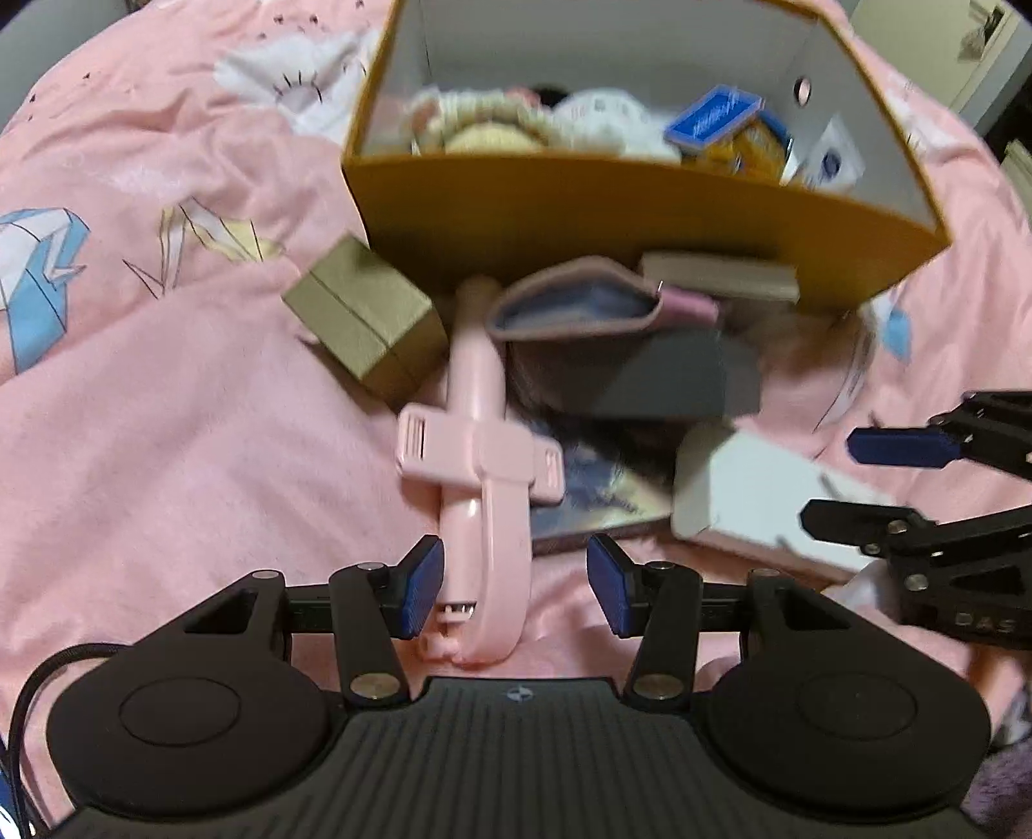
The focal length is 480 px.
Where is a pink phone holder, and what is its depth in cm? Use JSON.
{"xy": [480, 451], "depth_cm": 17.5}
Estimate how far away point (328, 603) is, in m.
0.090
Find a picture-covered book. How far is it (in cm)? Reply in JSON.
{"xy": [600, 490], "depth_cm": 20.5}
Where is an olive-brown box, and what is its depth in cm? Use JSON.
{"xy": [368, 317], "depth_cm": 18.0}
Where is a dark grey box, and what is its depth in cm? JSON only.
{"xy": [670, 381], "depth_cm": 19.0}
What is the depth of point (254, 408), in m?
0.166
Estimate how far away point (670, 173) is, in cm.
15.9
